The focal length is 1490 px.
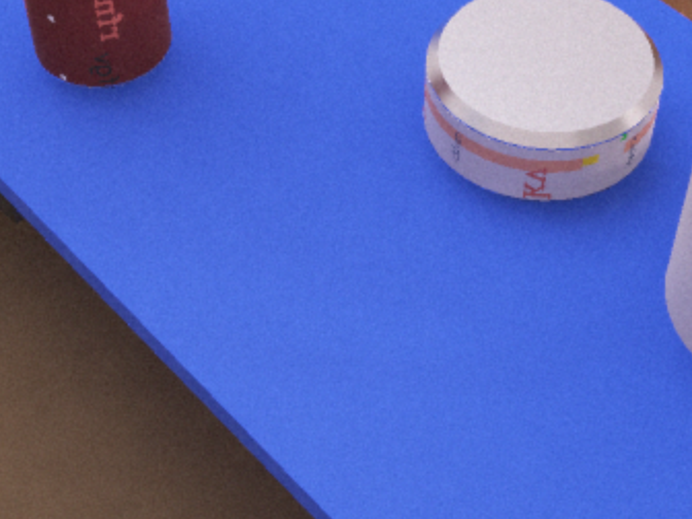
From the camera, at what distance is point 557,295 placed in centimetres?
50.7

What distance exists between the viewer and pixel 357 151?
21.69 inches

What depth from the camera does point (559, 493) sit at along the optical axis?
1.498ft

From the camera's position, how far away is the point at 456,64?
1.737 feet
